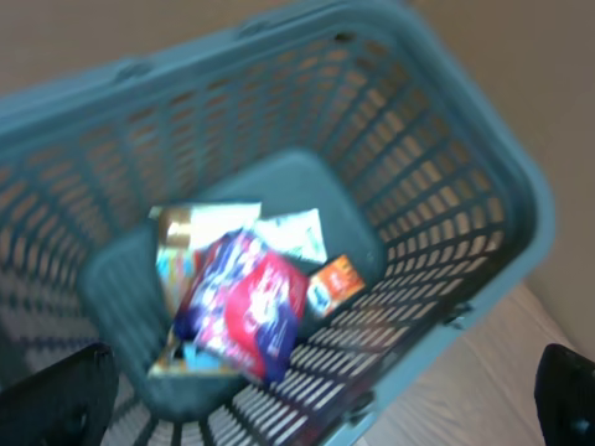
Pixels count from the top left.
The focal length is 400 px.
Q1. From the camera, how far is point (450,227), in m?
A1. 0.447 m

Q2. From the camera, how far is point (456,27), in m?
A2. 0.541 m

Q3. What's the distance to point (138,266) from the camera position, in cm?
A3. 49.1 cm

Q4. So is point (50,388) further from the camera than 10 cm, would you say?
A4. no

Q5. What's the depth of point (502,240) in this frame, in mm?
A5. 370 mm

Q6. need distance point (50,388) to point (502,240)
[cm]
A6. 38.0 cm

